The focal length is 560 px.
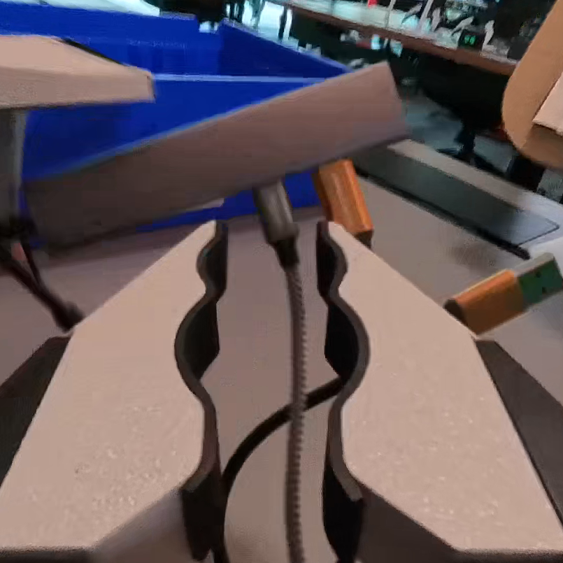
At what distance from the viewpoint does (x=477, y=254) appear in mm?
440

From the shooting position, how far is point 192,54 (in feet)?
1.743

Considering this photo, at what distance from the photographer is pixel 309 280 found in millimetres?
355

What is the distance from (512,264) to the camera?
43.7 cm

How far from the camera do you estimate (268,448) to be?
0.756 feet

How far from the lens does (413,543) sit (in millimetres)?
66

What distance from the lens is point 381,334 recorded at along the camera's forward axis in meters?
0.094

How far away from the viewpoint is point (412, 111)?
4262mm
